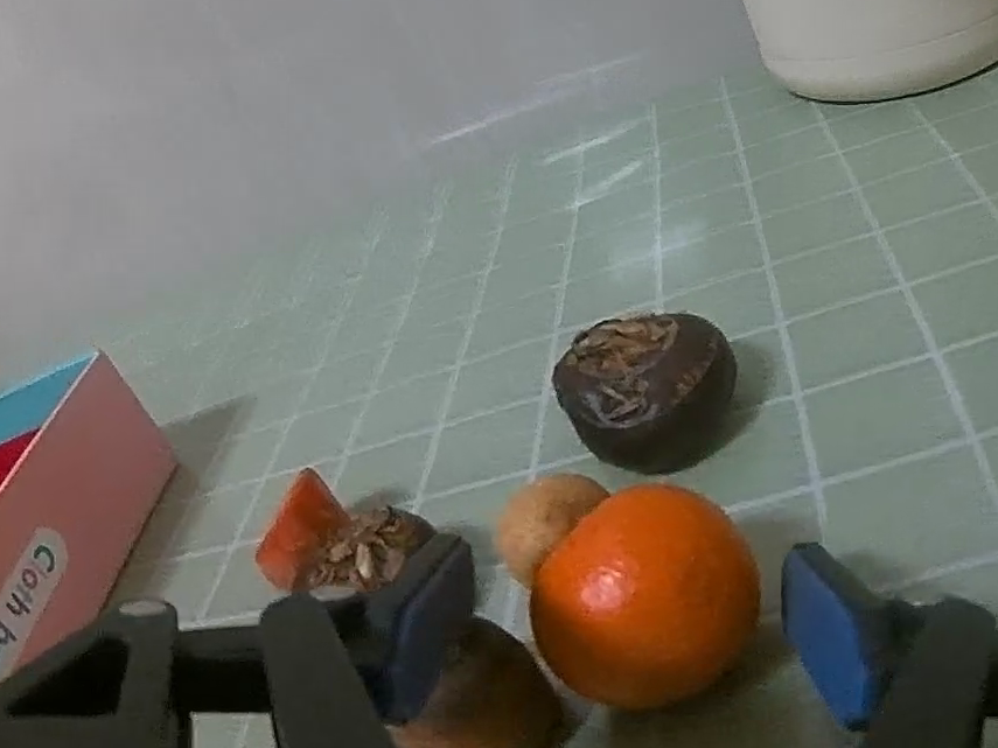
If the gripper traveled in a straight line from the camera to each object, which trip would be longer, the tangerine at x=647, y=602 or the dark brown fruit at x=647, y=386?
the dark brown fruit
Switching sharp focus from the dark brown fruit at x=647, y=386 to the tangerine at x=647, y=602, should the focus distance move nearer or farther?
nearer
